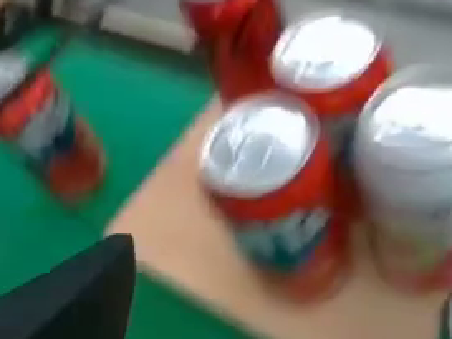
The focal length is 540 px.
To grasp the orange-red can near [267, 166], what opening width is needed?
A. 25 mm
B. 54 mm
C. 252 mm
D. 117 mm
B
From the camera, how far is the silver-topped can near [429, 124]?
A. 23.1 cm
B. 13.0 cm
A
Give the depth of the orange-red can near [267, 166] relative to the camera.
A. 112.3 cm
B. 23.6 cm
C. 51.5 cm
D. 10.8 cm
B
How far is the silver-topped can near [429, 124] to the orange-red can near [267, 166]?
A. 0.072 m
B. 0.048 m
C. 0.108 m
A
